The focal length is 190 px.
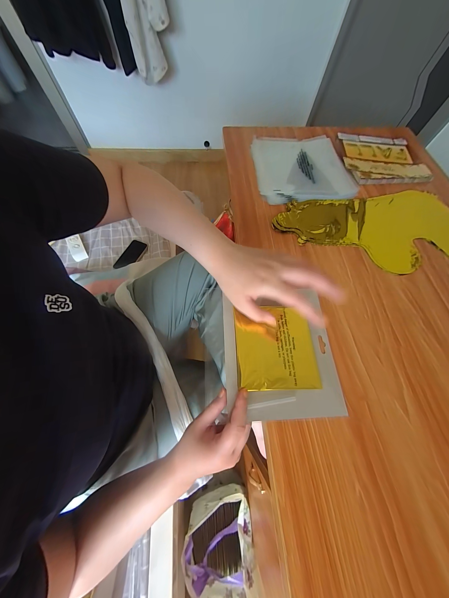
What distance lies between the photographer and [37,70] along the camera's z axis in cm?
115.1

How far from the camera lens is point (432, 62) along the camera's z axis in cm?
63.6

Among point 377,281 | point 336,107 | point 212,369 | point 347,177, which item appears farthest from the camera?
point 336,107

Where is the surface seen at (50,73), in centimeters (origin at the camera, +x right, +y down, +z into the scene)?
(-99.1, -128.8, 109.8)

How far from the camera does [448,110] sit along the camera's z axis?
0.584 m

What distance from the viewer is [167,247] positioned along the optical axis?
745mm

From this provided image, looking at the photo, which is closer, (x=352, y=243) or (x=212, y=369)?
(x=352, y=243)

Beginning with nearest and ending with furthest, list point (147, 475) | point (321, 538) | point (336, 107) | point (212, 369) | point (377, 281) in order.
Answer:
point (321, 538)
point (147, 475)
point (377, 281)
point (212, 369)
point (336, 107)

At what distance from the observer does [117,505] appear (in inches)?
10.33

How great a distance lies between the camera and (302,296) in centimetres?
22.8

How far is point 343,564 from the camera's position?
0.209 meters

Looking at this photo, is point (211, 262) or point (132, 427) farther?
point (132, 427)

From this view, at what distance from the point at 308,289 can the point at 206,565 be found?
0.897 metres

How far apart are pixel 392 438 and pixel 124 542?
385mm

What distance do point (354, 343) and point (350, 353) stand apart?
0.018 m

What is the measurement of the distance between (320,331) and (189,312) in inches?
12.19

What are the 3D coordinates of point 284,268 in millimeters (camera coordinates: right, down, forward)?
(73, -37, 235)

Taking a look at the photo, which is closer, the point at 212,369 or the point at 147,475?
the point at 147,475

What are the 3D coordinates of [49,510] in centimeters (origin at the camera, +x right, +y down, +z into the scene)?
(-16.8, 20.3, 18.4)

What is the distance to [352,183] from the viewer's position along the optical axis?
1.447 feet

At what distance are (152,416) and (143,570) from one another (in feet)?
1.123

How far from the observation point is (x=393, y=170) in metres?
0.462

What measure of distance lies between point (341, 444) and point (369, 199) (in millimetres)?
476
